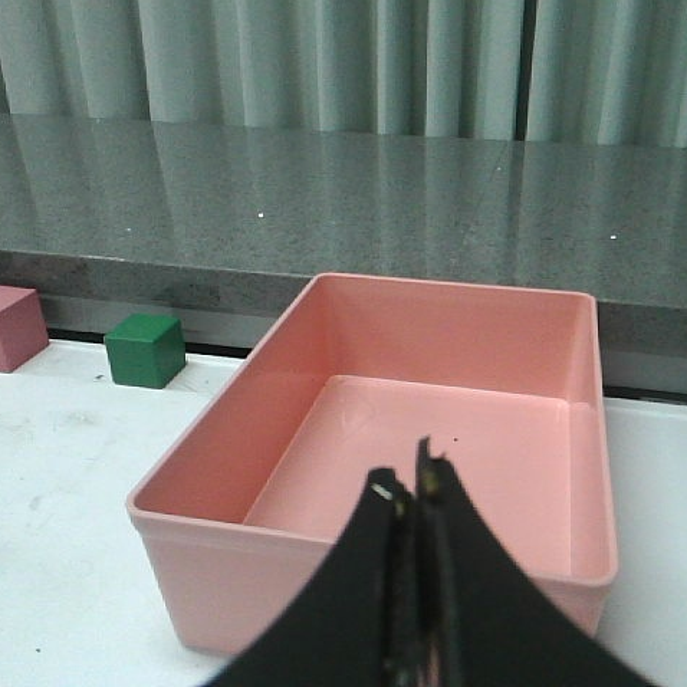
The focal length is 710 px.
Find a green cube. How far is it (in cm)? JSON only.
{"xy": [147, 349], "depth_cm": 62.3}
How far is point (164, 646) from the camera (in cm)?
40.1
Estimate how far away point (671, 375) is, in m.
0.619
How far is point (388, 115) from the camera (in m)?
1.201
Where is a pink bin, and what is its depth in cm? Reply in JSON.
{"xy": [372, 364], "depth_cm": 63.8}
